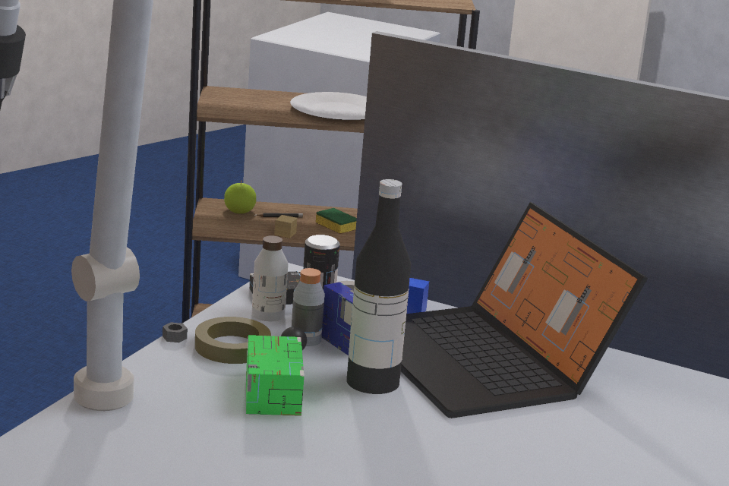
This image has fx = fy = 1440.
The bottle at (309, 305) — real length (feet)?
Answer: 0.3 ft
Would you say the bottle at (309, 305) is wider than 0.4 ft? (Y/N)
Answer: N
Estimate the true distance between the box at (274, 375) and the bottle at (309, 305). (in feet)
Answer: 0.7 ft
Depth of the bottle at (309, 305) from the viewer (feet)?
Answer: 7.0 ft
